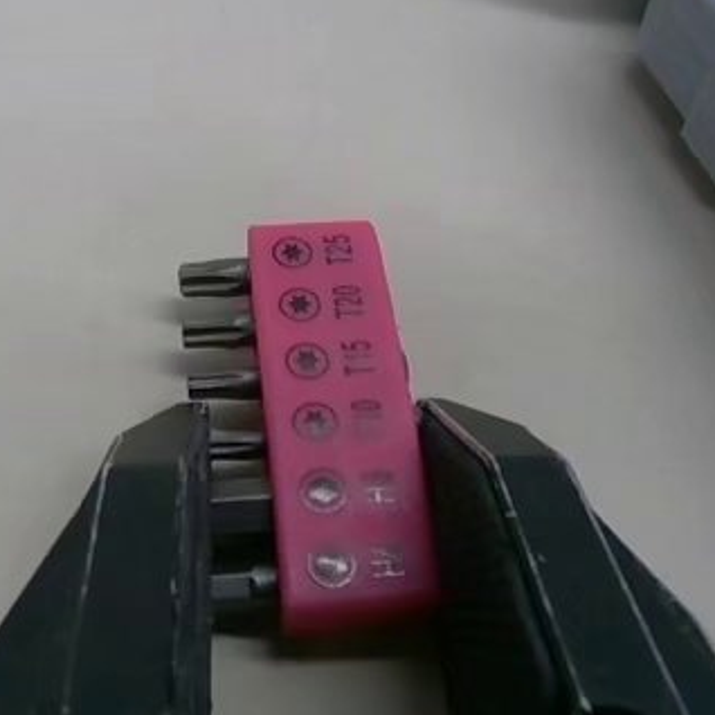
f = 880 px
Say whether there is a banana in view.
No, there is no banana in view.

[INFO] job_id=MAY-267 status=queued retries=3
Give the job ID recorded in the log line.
MAY-267

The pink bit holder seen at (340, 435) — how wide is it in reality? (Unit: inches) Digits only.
0.6

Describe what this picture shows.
A pink holder with several metal driver bits sits between two dark gripper jaws over a pale surface, with part of a light grey object at the top right.

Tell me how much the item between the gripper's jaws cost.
I can't tell its price from the photo.

